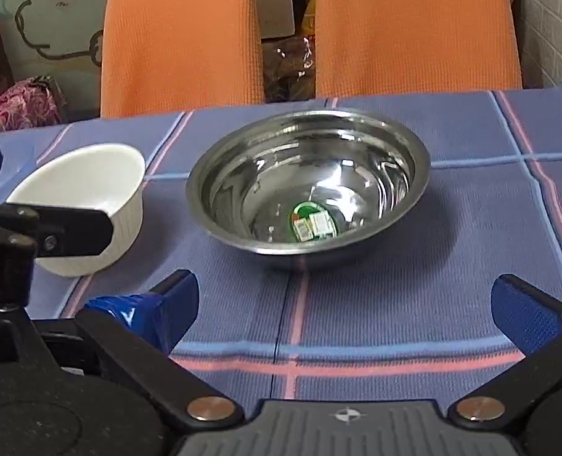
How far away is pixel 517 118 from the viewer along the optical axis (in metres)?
0.343

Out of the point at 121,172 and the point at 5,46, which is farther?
the point at 5,46

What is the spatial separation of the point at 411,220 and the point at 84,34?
5.025ft

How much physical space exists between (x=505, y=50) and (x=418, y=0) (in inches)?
7.33

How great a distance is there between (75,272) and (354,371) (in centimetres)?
18.8

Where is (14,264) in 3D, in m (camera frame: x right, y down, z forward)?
(-0.069, 0.011, 0.104)

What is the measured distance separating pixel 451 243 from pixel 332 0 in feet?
2.101

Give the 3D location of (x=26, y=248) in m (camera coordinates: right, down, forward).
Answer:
(-0.065, 0.007, 0.105)

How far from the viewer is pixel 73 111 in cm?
161.2

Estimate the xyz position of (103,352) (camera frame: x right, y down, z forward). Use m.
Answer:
(-0.033, 0.023, 0.077)

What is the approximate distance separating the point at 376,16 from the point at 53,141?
1.908ft

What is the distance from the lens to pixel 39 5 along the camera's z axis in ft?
4.475

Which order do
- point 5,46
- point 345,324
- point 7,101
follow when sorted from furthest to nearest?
point 5,46 → point 7,101 → point 345,324

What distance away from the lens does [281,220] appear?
30.1 cm

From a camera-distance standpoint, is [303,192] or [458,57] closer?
[303,192]

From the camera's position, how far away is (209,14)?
773mm

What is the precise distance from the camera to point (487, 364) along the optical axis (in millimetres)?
194

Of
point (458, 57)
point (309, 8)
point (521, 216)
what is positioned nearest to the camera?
point (521, 216)

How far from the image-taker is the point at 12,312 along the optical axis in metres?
0.084

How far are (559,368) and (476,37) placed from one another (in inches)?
31.81

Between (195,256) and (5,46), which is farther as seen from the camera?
(5,46)

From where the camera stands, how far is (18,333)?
3.04 inches

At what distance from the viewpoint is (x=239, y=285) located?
0.869 feet
